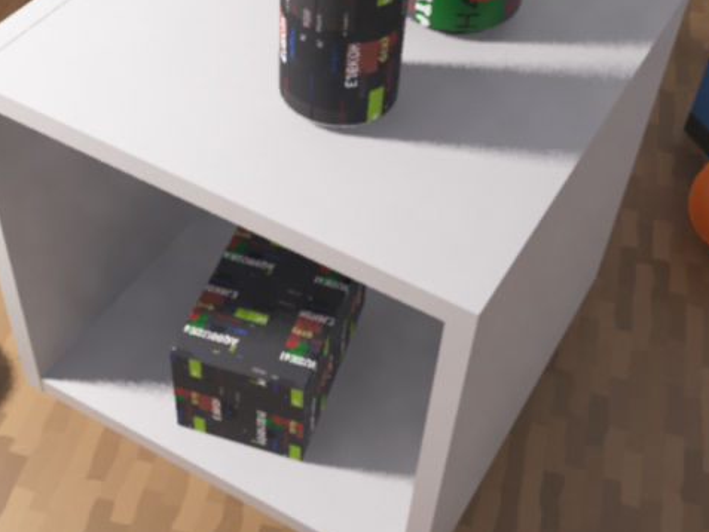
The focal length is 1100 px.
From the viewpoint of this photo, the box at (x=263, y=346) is 59.3 centimetres away.
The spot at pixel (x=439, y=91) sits 50.0 centimetres from the camera.
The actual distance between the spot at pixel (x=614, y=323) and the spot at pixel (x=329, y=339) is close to 21.9 centimetres.
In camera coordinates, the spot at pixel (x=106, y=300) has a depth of 68.7 centimetres.
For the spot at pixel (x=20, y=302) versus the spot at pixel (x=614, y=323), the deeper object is the spot at pixel (x=614, y=323).
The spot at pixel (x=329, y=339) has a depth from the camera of 60.8 centimetres.
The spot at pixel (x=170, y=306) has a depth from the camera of 69.6 centimetres.
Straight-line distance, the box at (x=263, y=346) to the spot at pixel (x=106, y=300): 14.2 centimetres.
